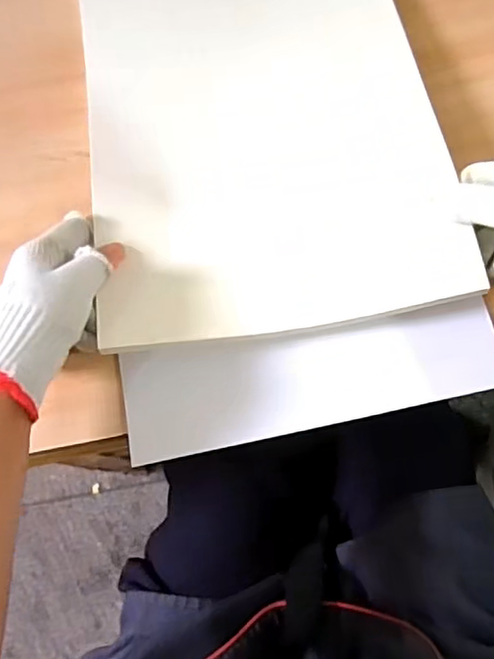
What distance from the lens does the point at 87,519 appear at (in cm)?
118.4

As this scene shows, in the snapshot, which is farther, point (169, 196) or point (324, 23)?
point (324, 23)

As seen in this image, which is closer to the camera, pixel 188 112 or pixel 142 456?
pixel 142 456

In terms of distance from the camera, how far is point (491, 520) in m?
0.498

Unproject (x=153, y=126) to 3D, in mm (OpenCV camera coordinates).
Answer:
(-73, -160, 455)

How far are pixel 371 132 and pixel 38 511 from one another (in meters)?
1.046

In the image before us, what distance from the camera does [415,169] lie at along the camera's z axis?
41.2 centimetres

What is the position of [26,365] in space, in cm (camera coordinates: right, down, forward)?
(-12.4, 2.0, 33.1)

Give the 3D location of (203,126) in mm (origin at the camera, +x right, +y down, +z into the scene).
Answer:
(-34, -161, 454)

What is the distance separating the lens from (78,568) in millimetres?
1156

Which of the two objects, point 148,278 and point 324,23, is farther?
point 324,23

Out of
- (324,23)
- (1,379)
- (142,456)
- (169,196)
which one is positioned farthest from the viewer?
(324,23)

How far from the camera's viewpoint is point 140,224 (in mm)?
420

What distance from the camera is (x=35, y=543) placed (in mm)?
1170

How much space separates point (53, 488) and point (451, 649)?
94.7 centimetres

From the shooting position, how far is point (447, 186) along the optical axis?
1.305ft

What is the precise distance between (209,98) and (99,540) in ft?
3.171

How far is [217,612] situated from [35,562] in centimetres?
82.4

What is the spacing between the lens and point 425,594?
1.509 ft

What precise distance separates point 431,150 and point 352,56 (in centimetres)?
11.4

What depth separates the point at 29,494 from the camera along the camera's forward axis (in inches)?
46.88

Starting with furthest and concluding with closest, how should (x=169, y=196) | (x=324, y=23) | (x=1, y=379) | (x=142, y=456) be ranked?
(x=324, y=23)
(x=169, y=196)
(x=142, y=456)
(x=1, y=379)

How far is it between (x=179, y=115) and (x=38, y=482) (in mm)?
956
